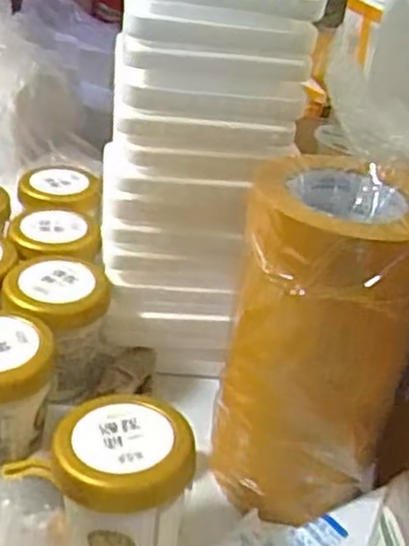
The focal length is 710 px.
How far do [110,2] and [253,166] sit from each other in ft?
7.885

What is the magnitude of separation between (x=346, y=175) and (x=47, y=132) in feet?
3.464

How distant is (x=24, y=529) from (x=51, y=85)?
1119 mm

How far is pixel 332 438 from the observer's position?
19.63 inches

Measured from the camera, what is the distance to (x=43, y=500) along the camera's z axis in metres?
0.531

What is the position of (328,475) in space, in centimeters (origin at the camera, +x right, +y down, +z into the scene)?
(8.6, 14.1, 51.7)

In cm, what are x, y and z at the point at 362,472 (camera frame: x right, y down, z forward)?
(10.9, 13.7, 51.2)

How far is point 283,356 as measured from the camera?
0.486 m

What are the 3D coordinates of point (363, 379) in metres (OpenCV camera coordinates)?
(0.104, 0.069, 0.479)

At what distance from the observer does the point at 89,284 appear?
1.980 feet

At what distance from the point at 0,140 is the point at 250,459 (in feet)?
3.345

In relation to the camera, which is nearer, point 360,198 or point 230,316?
point 360,198

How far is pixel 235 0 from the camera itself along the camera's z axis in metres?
0.505

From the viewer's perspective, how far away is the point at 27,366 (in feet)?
1.686

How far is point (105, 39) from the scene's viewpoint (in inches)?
101.32

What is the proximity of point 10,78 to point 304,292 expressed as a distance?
3.530ft

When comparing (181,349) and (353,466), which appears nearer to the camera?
(353,466)

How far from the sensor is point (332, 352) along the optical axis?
471 mm

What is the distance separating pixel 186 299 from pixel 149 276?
0.131 feet

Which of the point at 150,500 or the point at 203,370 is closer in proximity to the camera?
the point at 150,500

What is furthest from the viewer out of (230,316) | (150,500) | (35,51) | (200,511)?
(35,51)

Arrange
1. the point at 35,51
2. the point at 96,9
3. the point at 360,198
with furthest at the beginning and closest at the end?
the point at 96,9, the point at 35,51, the point at 360,198

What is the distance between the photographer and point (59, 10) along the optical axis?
2.587m
